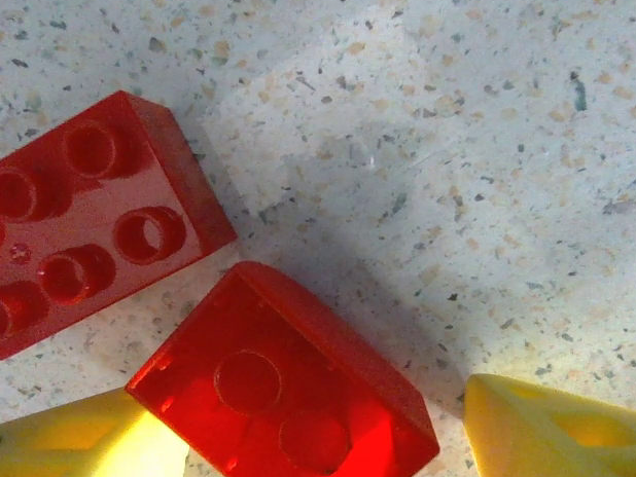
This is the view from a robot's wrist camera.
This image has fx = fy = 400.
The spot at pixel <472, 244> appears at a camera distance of nine centimetres.
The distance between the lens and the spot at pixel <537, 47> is eight centimetres.
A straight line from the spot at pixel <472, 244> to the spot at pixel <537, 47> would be four centimetres long.
